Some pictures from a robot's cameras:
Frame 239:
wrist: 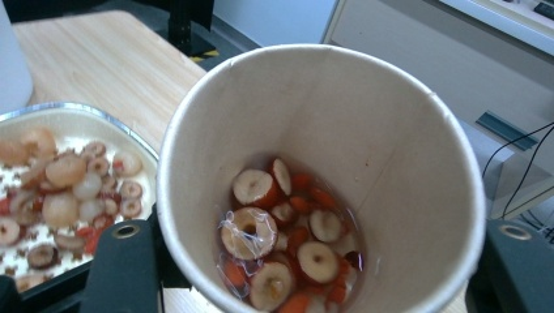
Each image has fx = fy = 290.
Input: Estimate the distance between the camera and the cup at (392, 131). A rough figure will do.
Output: 95 mm or so.
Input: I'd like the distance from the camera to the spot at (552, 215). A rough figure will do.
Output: The depth is 1350 mm.
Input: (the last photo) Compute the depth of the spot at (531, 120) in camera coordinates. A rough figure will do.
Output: I'd say 1068 mm.
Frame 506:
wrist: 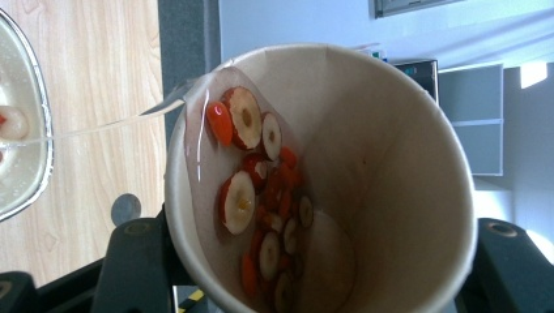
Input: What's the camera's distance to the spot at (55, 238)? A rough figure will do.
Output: Approximately 313 mm.
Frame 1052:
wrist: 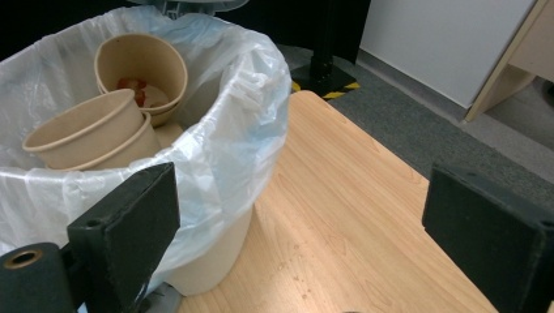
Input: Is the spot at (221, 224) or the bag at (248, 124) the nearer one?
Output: I'd say the spot at (221, 224).
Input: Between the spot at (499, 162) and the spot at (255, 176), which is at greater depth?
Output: My answer is the spot at (499, 162).
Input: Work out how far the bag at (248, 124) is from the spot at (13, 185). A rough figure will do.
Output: roughly 144 mm
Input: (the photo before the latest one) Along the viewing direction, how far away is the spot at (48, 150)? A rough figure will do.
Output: Depth: 197 mm.
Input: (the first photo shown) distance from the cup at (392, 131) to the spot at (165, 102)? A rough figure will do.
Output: Best guess: 417 mm.
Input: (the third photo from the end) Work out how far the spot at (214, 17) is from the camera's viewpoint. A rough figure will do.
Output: I'd say 1842 mm.
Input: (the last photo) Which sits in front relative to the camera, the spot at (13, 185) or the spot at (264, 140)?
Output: The spot at (13, 185), I think.
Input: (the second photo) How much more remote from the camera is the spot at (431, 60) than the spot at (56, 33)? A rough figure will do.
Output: The spot at (431, 60) is 1213 mm farther back.
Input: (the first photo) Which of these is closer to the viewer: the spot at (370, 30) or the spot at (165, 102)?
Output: The spot at (165, 102) is nearer the lens.
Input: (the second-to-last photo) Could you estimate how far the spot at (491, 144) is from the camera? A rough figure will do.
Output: Depth: 1776 mm.
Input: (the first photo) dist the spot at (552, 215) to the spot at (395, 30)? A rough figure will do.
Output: About 1162 mm apart.
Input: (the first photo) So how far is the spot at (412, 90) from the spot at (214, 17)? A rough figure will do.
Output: 2016 mm
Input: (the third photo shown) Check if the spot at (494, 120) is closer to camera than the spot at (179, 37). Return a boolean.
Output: False
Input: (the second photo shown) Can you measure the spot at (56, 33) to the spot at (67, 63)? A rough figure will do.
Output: Roughly 33 mm.
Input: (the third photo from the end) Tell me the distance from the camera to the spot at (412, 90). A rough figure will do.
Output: Approximately 85 mm.
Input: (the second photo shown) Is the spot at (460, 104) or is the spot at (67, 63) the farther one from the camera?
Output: It would be the spot at (460, 104).
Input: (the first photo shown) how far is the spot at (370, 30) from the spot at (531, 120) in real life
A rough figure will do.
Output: Roughly 729 mm.
